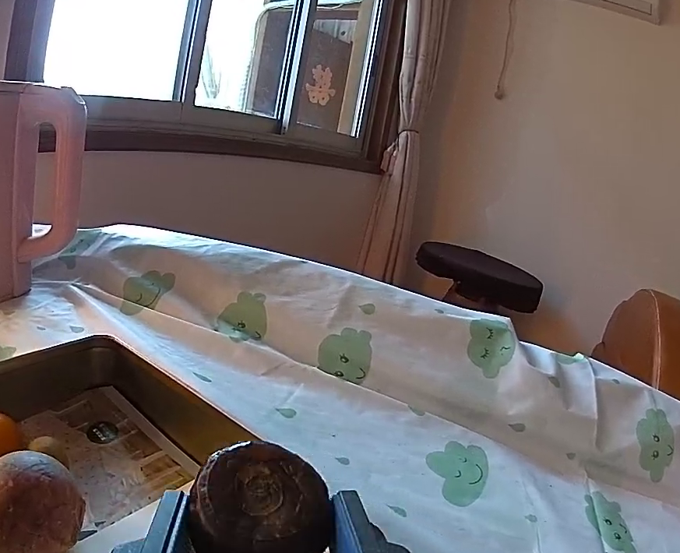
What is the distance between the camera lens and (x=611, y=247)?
2.107 meters

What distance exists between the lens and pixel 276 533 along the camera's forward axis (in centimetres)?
9.6

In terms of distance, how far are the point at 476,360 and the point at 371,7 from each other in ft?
7.420

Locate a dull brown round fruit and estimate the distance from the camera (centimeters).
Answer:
(27,519), 13.0 centimeters

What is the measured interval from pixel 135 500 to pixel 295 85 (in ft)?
6.011

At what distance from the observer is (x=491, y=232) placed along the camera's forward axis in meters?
2.433

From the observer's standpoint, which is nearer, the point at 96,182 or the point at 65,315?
the point at 65,315

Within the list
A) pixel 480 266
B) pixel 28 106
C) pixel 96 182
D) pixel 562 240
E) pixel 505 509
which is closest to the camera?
pixel 505 509

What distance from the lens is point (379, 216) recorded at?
237.8 cm

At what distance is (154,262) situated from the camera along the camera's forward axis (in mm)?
428

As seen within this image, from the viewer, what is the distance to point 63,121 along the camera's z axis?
1.155ft

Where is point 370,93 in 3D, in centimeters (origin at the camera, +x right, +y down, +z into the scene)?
(17.3, -89.9, 222.8)

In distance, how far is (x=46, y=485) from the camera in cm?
14.1

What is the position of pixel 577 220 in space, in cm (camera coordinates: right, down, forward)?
(119.3, -32.8, 219.1)

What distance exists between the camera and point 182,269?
0.424 metres

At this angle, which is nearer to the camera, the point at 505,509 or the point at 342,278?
the point at 505,509

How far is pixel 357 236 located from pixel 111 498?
2211 mm

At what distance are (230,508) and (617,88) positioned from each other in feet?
8.550
